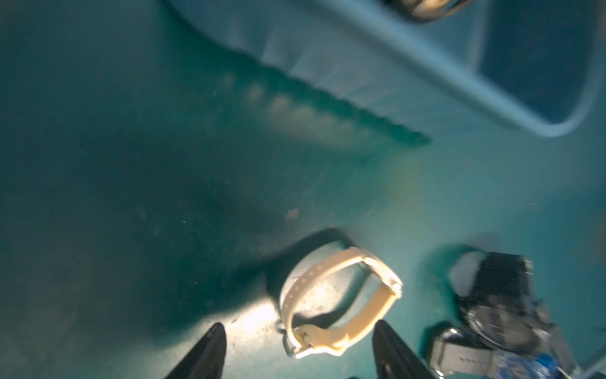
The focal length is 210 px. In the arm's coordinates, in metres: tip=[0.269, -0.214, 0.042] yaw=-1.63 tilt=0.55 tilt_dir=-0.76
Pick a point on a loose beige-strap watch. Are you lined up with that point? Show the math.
Loose beige-strap watch: pixel (323, 269)
Where the gripper would land: (281, 291)
Gap right in the picture ≈ 0.021 m
Gap up in the picture ≈ 0.012 m
Picture right, in the arm's axes = (cos(yaw), sin(yaw)) = (cos(-1.63), sin(-1.63)) = (-0.059, -0.998)
Picture up, in the arm's axes = (-sin(yaw), cos(yaw)) = (0.998, -0.059)
Move = gap right * picture right + gap up * picture up = 0.021 * (-0.059, -0.998) + 0.012 * (0.998, -0.059) = (0.011, -0.022) m
Target = tip + move = (0.269, -0.214) + (0.011, -0.022) = (0.280, -0.236) m
Length of the move = sqrt(0.011^2 + (-0.022)^2) = 0.025 m
Lined up (within 0.02 m)? 0.025 >= 0.02, so no
